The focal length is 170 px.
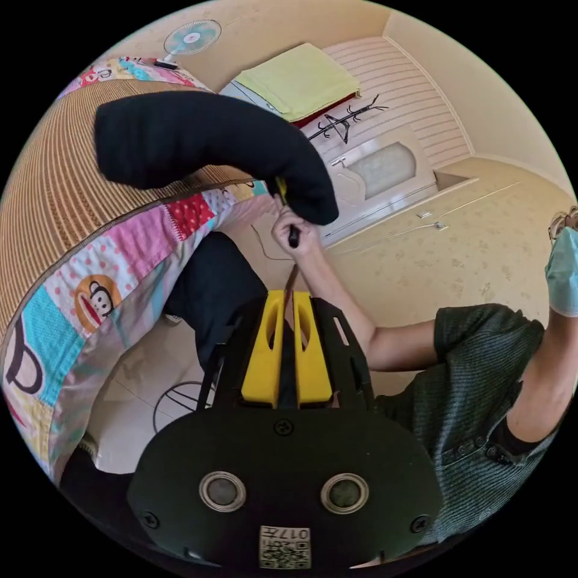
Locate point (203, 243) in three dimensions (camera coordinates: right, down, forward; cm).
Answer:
(-16.9, -9.9, 29.6)

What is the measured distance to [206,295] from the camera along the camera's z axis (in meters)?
0.285

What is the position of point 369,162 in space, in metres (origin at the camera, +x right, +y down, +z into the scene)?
(1.148, -1.905, 1.861)

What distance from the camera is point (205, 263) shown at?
0.289 meters

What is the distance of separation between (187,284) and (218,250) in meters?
0.088

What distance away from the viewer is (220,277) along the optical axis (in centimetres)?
29.5

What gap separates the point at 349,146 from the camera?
1.756m

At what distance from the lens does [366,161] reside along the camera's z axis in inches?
73.13

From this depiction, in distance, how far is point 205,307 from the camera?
28.3cm

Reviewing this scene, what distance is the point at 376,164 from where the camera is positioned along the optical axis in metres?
1.851

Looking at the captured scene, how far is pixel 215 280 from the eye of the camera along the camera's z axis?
0.290 metres

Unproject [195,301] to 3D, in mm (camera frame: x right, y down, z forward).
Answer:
(-174, 12, 285)

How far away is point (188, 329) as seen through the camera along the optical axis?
30.77 inches
